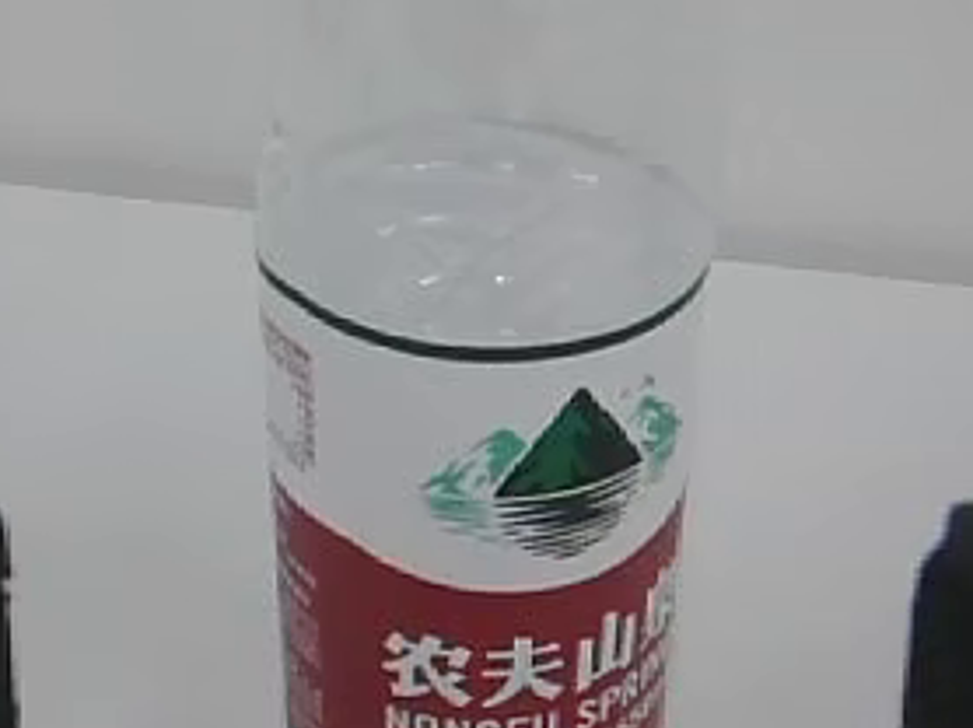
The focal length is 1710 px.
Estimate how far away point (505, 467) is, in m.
0.227
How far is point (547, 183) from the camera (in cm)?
21.2
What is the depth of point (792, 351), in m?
0.448
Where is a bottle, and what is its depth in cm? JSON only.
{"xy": [484, 232], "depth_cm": 21.4}
